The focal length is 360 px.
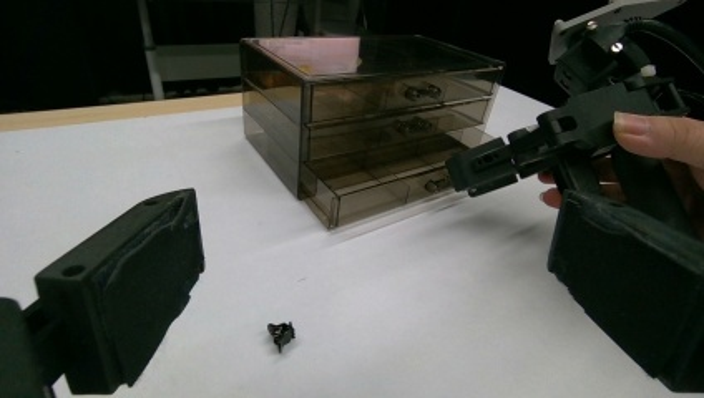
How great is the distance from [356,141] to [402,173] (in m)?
0.079

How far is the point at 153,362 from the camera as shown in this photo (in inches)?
7.23

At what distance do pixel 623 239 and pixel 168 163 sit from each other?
34.9cm

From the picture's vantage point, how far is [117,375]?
0.065 metres

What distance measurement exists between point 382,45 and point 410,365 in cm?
31.0

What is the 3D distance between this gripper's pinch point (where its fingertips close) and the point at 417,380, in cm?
12.2

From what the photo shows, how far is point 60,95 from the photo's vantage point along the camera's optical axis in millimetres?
1154

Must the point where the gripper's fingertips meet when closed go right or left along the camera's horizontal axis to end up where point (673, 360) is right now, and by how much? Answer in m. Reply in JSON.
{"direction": "right", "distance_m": 0.047}

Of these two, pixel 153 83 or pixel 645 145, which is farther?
pixel 153 83

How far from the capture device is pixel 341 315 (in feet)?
0.724

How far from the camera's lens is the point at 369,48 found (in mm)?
356

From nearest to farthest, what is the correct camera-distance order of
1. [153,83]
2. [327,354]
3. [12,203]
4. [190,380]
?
1. [190,380]
2. [327,354]
3. [12,203]
4. [153,83]

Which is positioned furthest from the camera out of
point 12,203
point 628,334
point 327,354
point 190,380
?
point 12,203

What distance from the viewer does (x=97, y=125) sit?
0.377 m

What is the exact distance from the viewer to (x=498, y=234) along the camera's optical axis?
30.5 centimetres

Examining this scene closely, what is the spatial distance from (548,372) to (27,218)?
0.358 meters

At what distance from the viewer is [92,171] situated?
0.310 m

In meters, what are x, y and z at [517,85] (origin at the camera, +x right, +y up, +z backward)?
(0.415, 0.286, -0.901)

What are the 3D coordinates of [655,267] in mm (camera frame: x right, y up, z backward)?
(55, -13, -65)

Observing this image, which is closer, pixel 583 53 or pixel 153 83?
pixel 583 53

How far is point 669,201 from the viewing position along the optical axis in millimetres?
206

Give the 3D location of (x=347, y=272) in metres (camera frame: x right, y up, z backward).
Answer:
(-0.003, -0.051, -0.250)

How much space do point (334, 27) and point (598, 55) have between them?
153.8 cm

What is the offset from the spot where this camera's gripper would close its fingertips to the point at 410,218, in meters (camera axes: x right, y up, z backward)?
(0.041, -0.009, -0.197)

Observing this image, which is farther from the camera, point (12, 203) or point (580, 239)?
point (12, 203)

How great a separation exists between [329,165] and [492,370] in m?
0.214

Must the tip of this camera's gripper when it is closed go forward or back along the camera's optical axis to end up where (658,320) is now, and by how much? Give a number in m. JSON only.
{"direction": "back", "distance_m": 0.048}
